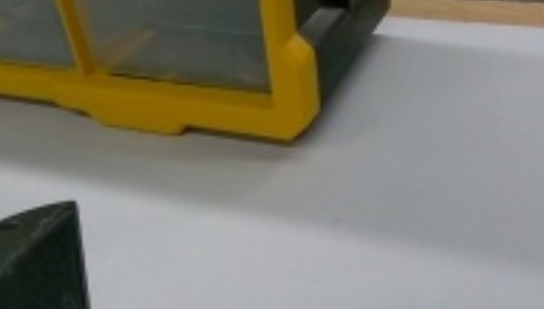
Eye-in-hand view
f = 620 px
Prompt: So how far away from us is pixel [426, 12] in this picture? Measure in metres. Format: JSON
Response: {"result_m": 0.489}

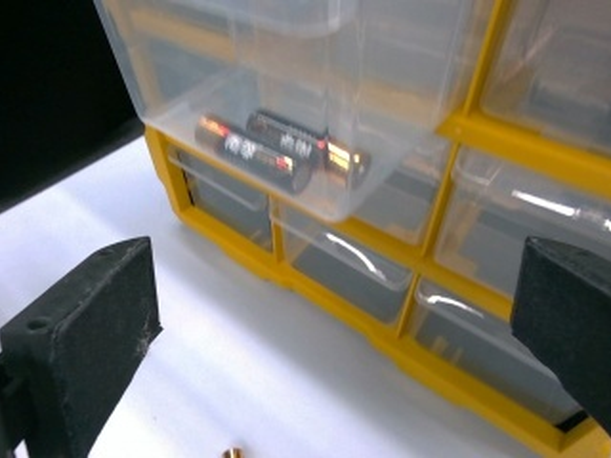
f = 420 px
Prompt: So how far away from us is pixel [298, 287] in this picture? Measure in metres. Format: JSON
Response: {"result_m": 0.359}

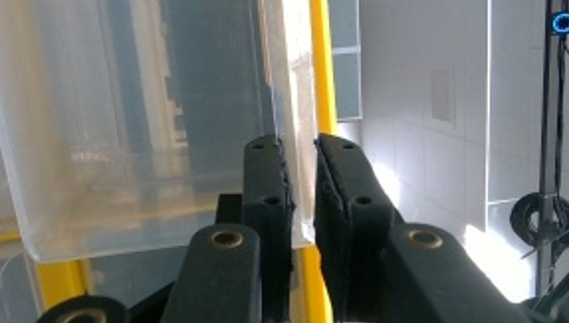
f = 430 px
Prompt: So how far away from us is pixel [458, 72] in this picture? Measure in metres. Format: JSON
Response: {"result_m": 2.276}

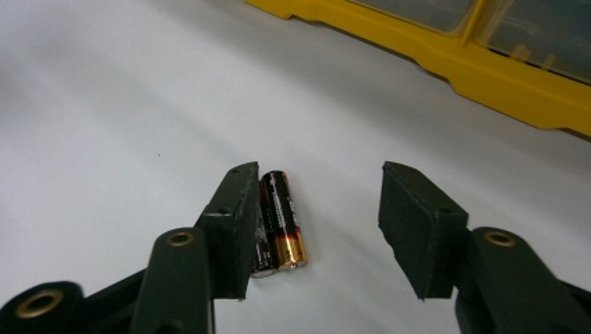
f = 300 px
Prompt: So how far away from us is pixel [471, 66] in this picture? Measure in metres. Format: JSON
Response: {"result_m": 0.167}

